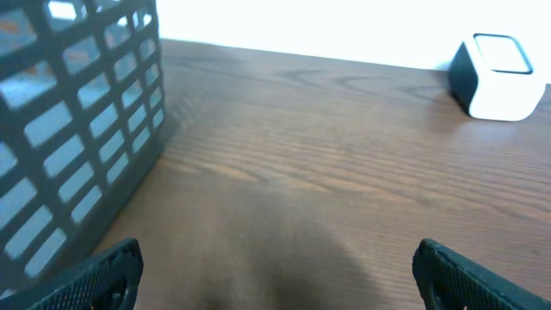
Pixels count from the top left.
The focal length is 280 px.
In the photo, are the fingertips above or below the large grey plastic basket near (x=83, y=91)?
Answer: below
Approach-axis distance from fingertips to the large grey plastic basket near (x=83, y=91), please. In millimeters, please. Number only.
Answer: 91
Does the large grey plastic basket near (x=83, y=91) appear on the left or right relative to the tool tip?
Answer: left
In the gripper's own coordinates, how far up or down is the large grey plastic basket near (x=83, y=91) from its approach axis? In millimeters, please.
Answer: up by 35
